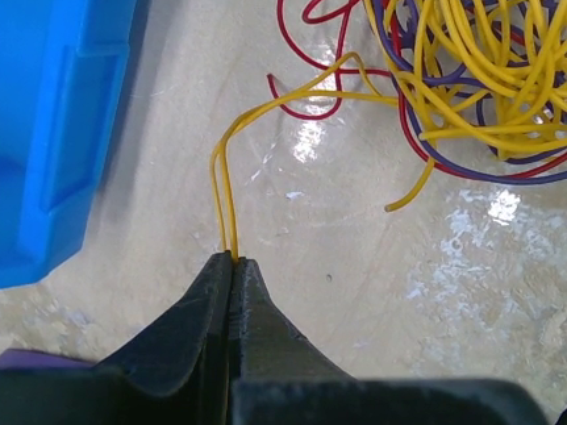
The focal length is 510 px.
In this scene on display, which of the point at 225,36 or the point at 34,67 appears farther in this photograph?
the point at 34,67

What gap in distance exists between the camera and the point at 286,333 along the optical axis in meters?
0.091

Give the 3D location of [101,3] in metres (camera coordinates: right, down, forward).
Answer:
(-0.064, -0.074, 0.173)

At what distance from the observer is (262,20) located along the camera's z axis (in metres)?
0.205

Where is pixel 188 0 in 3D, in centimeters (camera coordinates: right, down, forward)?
(-4.0, -9.0, 21.2)

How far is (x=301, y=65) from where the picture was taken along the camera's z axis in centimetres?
20.8

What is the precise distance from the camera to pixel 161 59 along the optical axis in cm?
22.7

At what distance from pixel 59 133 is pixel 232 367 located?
0.503ft

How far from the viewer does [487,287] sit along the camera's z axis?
0.730 ft

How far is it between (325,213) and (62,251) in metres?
0.124

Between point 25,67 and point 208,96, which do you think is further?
point 25,67

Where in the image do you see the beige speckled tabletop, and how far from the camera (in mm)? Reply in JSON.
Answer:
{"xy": [361, 258], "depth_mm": 236}

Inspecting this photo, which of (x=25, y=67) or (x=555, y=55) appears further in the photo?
(x=25, y=67)

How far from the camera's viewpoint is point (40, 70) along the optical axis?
24.7 cm

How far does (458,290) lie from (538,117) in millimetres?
87

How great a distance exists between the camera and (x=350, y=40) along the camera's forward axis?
19.8cm

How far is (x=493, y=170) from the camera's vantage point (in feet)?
0.662

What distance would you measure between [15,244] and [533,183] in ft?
0.717

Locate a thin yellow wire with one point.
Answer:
(222, 198)
